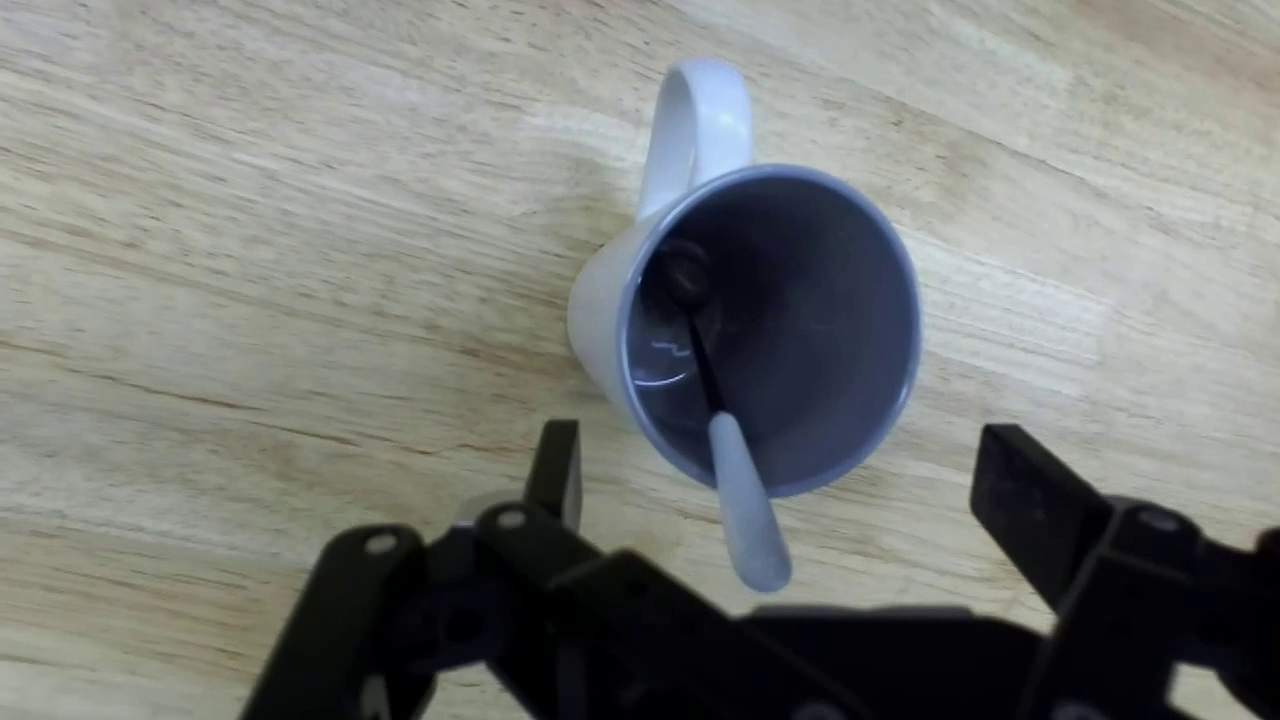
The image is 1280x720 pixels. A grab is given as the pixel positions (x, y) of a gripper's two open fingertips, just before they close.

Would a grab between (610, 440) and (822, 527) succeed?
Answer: No

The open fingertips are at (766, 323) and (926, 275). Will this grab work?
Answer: Yes

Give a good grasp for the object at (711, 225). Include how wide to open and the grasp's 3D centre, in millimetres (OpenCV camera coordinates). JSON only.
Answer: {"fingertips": [[664, 532], [957, 428]], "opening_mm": 83, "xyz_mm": [44, 29, 184]}

